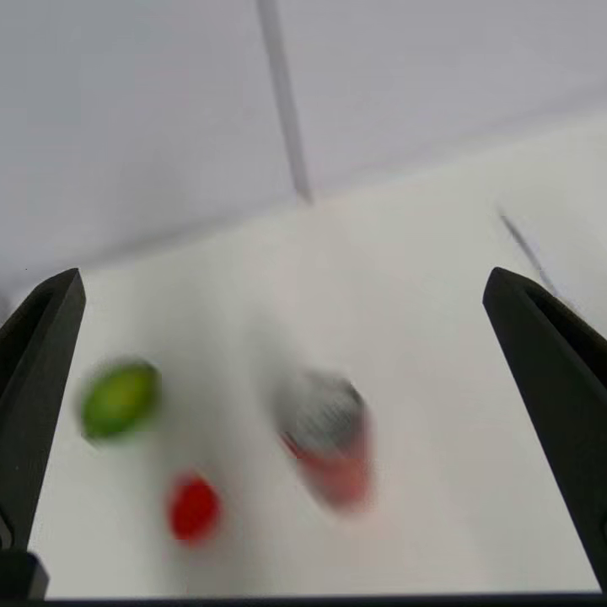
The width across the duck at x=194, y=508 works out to 1.8 in.
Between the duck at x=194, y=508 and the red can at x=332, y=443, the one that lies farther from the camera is the duck.
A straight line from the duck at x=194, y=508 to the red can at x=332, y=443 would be 7.0 in long.
